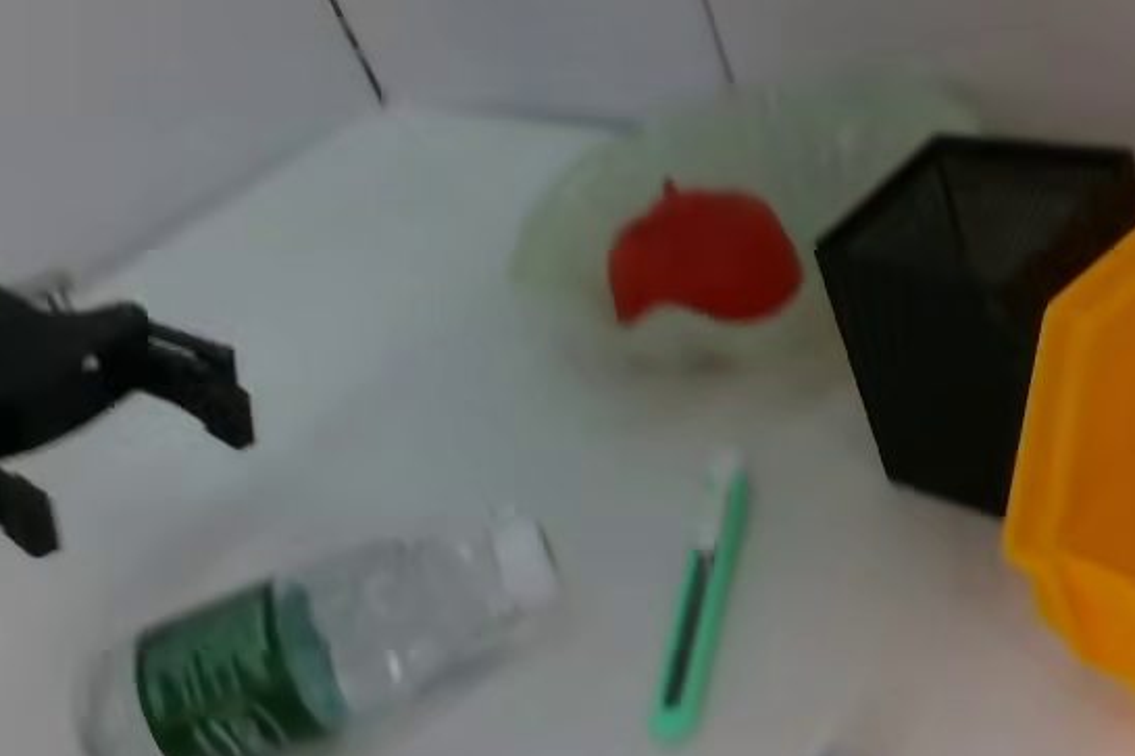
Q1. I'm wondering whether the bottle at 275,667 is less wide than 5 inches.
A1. Yes

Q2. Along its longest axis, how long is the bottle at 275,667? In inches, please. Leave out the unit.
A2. 7.1

